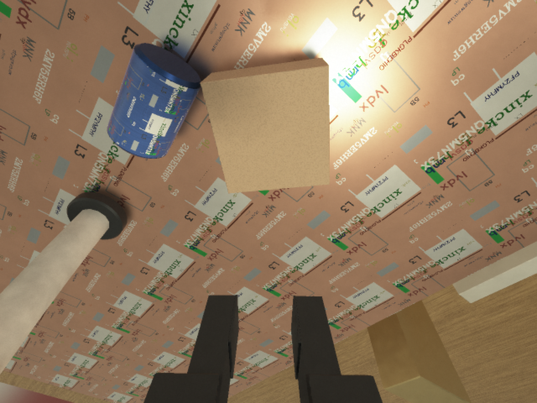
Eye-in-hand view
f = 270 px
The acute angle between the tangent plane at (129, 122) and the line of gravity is 79 deg.
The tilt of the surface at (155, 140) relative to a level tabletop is 39 deg.
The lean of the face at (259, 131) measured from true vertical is 90 deg.
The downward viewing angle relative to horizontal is 55 deg.
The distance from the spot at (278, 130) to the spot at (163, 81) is 130mm.
